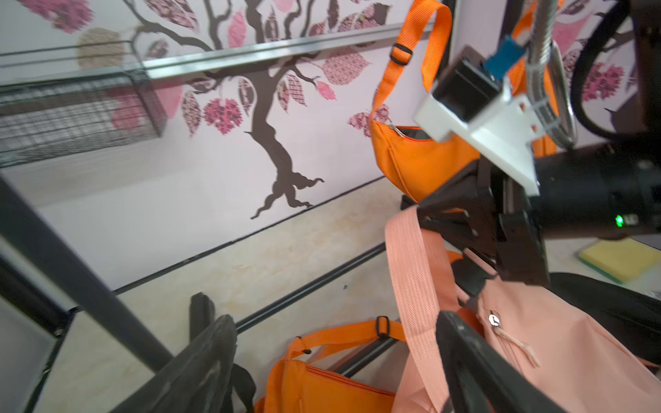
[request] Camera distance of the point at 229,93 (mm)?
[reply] 542 mm.
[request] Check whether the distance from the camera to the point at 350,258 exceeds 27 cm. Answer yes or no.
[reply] Yes.
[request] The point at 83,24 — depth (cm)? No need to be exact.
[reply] 39 cm.
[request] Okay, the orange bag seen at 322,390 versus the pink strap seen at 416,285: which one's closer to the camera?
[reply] The pink strap.
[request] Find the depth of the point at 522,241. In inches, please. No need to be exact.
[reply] 6 in.
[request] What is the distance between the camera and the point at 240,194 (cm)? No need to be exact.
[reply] 64 cm.
